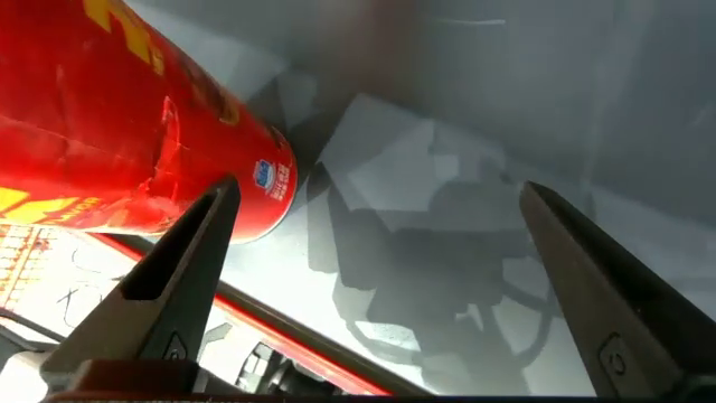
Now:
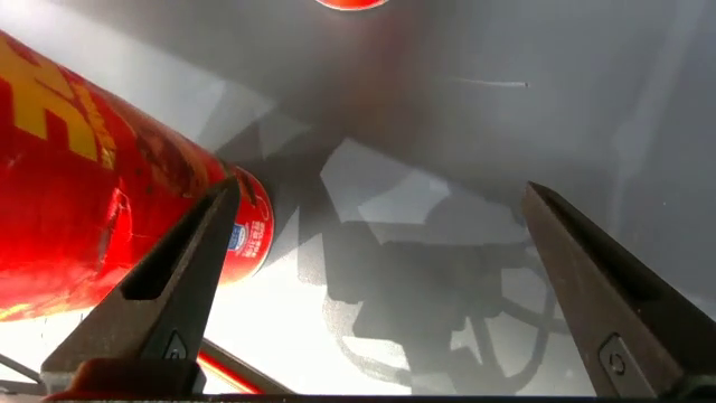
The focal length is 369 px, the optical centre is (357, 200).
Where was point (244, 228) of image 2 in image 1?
[272, 168]
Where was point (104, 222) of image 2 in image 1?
[157, 125]
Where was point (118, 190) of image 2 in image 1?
[167, 97]
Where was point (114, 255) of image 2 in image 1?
[166, 161]
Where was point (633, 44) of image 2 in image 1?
out of view
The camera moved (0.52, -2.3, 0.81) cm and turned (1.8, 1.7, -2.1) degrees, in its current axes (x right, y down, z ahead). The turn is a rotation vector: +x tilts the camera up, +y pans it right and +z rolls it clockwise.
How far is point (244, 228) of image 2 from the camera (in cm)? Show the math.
Same point in image 1: (272, 168)
Lens distortion: small
Without the rotation = (272, 168) rotated by (-1.8, -1.7, 2.1) degrees = (262, 176)
Shift in y = 176 - 228 = -52 px
Pixels from centre = 176 - 200 = -24 px
Depth = (focal length * move down - pixels from centre * move ahead) / shift = (369 * (-2.3) - (-24) * 0.81) / (-52) = (-848.7 - (-19.44)) / (-52) = -829.26 / (-52) = 15.9 cm
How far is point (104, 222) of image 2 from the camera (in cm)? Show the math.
Same point in image 1: (157, 125)
Lens distortion: small
Without the rotation = (157, 125) rotated by (-1.8, -1.7, 2.1) degrees = (147, 128)
Shift in y = 128 - 222 = -94 px
Pixels from centre = 128 - 200 = -72 px
Depth = (focal length * move down - pixels from centre * move ahead) / shift = (369 * (-2.3) - (-72) * 0.81) / (-94) = (-848.7 - (-58.32)) / (-94) = -790.38 / (-94) = 8.4 cm
